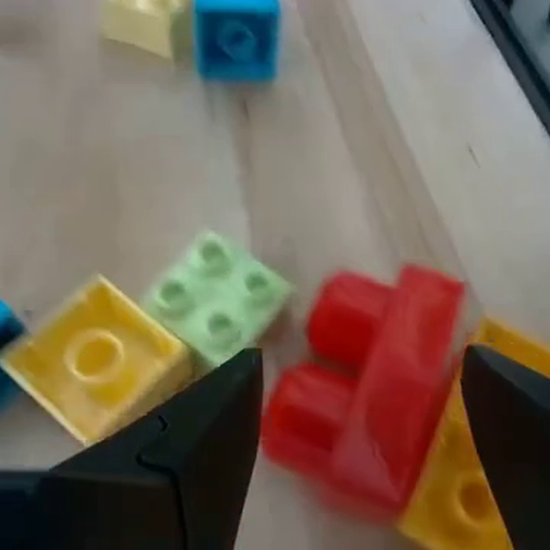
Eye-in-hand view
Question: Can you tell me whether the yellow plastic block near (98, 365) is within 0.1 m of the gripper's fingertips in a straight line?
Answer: Yes

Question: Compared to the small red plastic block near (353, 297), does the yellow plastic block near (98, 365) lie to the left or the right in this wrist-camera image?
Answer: Left

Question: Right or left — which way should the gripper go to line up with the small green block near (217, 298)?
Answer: Left

